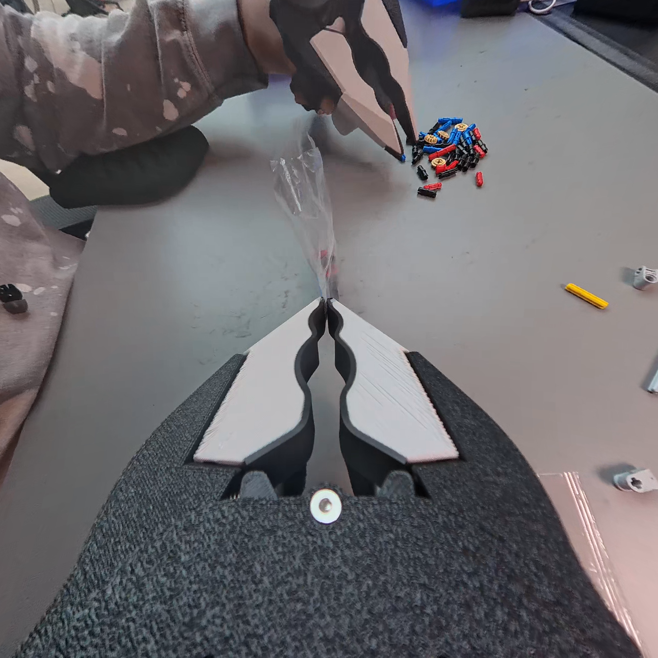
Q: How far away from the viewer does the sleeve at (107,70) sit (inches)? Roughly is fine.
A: approximately 10 in
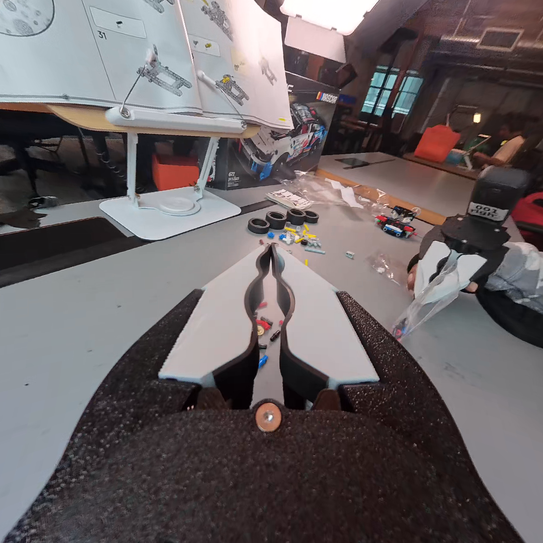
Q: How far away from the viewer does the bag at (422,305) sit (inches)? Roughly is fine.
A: approximately 11 in
